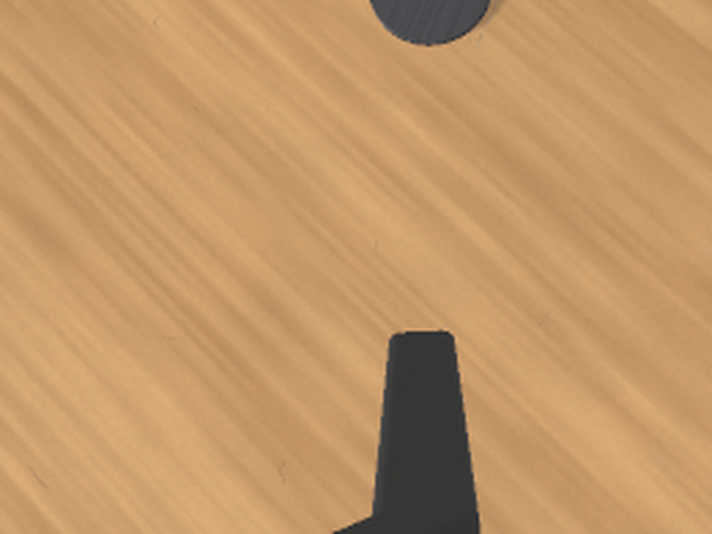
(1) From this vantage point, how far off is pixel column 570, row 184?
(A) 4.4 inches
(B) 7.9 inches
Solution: B
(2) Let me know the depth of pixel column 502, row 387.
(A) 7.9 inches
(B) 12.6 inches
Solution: A
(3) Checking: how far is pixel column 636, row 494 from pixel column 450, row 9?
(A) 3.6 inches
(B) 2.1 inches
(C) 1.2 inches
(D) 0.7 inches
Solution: A
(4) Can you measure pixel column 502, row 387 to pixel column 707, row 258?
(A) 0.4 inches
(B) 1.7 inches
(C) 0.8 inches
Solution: B
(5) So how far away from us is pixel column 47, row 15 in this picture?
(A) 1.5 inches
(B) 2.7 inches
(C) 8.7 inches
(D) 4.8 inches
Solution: C
